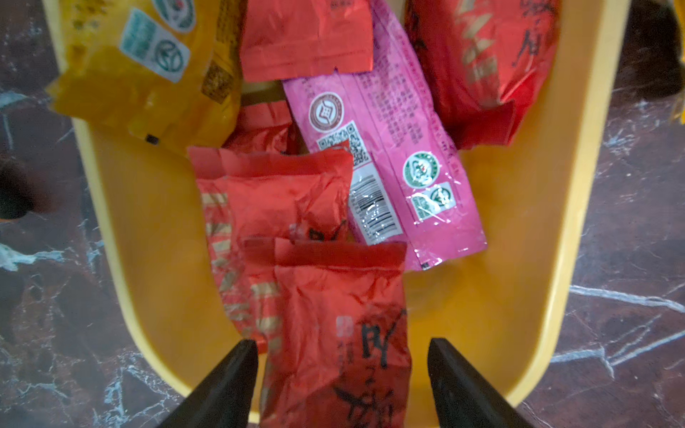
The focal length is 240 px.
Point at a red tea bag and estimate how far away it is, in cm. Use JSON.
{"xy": [303, 37], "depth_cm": 9.4}
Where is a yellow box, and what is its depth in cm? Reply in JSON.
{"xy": [488, 300], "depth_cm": 10.7}
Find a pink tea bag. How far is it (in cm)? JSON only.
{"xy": [412, 204], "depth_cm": 10.1}
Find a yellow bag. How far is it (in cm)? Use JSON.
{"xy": [153, 77], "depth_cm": 7.6}
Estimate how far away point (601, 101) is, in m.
0.063
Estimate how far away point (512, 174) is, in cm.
9.1
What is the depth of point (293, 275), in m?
0.079
